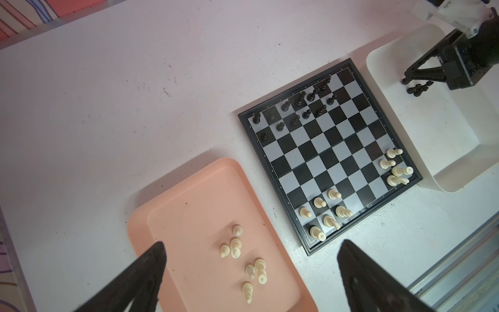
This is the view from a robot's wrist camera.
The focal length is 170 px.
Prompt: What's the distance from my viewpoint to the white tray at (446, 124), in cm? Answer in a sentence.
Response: In camera coordinates, the white tray at (446, 124) has a depth of 35.6 centimeters.

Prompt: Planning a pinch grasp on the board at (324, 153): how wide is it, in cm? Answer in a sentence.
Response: The board at (324, 153) has a width of 24.5 centimeters.

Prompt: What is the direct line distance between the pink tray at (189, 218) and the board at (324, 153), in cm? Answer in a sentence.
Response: The real-world distance between the pink tray at (189, 218) and the board at (324, 153) is approximately 25.6 centimeters.

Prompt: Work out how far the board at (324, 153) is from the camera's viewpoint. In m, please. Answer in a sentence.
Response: The board at (324, 153) lies at roughly 0.309 meters from the camera.

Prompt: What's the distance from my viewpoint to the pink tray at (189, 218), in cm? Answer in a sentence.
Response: From the lens, the pink tray at (189, 218) is about 29.4 centimeters away.

